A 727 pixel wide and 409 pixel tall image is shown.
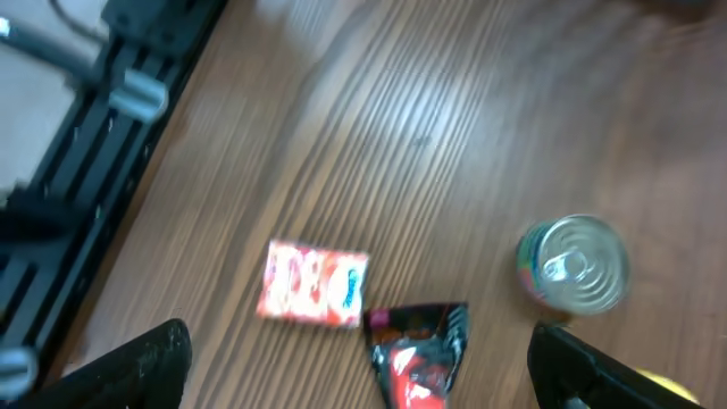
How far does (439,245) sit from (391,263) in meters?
0.04

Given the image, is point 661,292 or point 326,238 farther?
point 661,292

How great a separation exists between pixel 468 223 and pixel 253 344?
196 millimetres

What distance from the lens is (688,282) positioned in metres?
0.32

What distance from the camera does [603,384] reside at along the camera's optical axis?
0.217 feet

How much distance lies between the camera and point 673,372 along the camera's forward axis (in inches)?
12.18

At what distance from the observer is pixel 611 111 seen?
1.106 ft

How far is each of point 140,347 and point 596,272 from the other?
30.6 cm

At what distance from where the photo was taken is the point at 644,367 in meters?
0.31

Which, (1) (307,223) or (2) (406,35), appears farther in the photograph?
(2) (406,35)

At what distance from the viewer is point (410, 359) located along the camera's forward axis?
0.27 m

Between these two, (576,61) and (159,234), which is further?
(576,61)

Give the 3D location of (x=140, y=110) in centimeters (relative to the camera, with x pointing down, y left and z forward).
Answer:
(-7.0, 16.5, 27.5)

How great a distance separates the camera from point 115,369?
0.223ft

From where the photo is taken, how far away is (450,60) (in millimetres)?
327

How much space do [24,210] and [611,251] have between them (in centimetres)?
42.3

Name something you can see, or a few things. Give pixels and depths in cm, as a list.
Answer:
- red-and-black pouch [423,362]: 26.9 cm

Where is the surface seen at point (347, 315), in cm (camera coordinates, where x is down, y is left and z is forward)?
(7.9, 0.9, 26.0)
